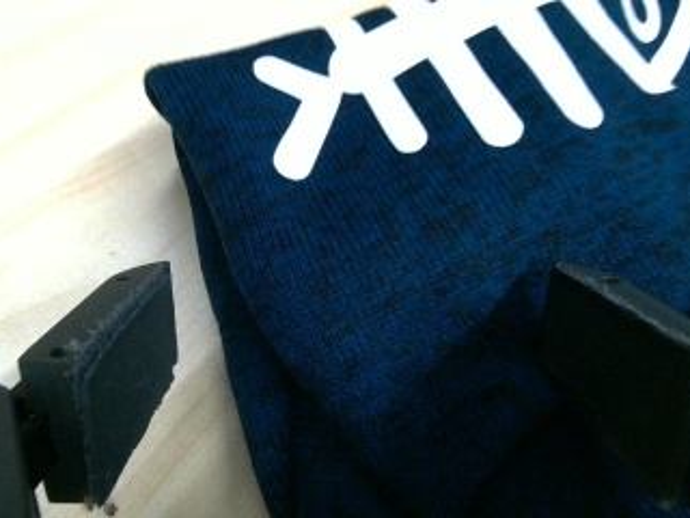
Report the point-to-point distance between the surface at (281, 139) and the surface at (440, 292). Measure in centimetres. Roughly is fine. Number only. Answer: 5
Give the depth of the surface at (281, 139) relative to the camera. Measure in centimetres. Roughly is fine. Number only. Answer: 10
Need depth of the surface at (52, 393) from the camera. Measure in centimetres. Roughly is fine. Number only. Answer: 6
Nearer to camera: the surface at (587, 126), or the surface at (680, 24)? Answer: surface at (587, 126)
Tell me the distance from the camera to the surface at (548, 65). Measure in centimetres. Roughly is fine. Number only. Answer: 14
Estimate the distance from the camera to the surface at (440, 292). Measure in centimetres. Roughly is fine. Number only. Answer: 10
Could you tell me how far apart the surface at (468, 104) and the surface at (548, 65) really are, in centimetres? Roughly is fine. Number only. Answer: 3
